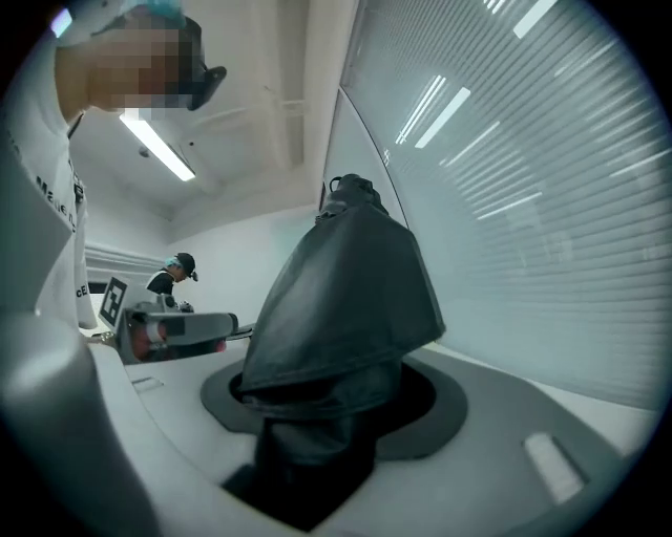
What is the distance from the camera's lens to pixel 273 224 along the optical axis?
3.208 metres

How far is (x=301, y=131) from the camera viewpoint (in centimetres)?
259.8

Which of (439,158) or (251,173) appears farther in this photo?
(251,173)

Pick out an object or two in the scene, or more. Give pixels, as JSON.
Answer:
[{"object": "person", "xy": [173, 278]}, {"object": "umbrella", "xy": [347, 315]}]

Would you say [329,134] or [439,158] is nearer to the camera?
[439,158]

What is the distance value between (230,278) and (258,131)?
2.945 metres

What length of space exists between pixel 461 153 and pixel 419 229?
0.420m

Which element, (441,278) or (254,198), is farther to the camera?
(254,198)

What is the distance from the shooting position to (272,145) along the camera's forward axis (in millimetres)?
2678

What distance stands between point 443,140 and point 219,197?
427.1cm

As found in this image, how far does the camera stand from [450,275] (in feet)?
2.160

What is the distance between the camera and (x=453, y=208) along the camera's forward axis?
0.552 metres

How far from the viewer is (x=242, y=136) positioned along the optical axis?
220.1 centimetres

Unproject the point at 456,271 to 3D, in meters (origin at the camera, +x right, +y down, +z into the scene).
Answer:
(0.545, 0.024, 0.624)

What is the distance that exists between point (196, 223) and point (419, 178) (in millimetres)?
4324

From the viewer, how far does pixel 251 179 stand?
3268 mm

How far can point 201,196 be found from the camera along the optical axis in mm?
2994

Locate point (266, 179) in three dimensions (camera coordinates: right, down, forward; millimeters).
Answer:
(-1685, -2059, 3335)
